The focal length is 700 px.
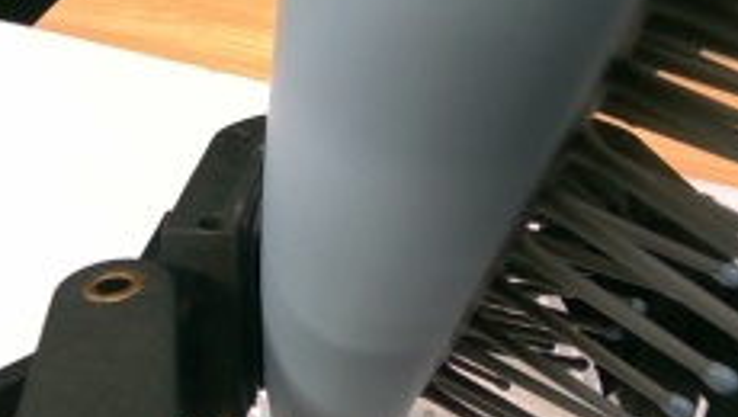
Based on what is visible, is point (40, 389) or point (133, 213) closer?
point (40, 389)

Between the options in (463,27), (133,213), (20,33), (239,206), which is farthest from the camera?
(20,33)

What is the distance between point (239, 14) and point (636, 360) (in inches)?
15.08

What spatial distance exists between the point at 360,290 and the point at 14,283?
0.971ft

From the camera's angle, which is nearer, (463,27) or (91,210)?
(463,27)

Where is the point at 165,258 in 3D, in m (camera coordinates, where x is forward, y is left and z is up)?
(0.080, 0.023, -0.006)

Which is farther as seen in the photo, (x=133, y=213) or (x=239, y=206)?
(x=133, y=213)

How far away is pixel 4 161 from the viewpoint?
1.200ft

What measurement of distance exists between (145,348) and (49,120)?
1.158 ft

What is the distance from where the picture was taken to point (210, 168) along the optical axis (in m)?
0.092

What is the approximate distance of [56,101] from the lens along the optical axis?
385mm

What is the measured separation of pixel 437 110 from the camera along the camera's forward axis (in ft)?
0.168

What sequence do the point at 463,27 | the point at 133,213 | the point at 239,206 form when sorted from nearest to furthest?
the point at 463,27
the point at 239,206
the point at 133,213

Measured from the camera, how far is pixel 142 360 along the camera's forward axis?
0.063m

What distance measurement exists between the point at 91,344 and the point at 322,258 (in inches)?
0.89

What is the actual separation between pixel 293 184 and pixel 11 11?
1299 mm

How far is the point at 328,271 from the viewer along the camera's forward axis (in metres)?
0.067

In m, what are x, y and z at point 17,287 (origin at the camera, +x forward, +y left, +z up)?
(0.313, 0.157, -0.035)

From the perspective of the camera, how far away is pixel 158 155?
0.340 m

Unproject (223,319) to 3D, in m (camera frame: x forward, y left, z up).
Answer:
(0.080, 0.017, -0.012)

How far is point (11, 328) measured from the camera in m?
0.301

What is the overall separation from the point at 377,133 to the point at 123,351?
0.103 feet

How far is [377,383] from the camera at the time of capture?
80 mm
